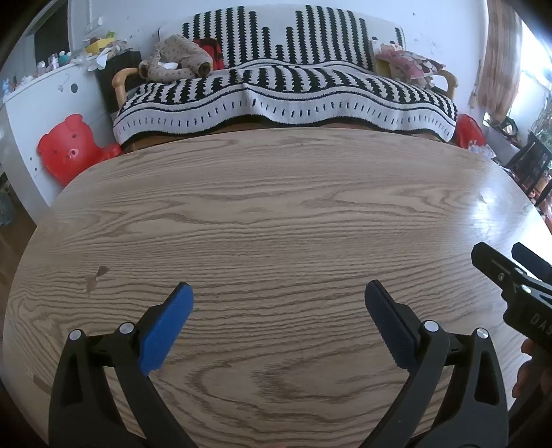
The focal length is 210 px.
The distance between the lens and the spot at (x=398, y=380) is 102 millimetres.
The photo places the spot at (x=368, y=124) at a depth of 743 millimetres.
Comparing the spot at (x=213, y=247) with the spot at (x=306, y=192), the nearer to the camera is the spot at (x=213, y=247).
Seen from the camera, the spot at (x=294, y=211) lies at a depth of 217 millimetres.
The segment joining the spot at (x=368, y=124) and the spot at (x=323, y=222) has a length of 746 millimetres.
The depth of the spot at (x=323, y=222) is 206 millimetres.
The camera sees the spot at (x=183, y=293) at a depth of 98 millimetres.
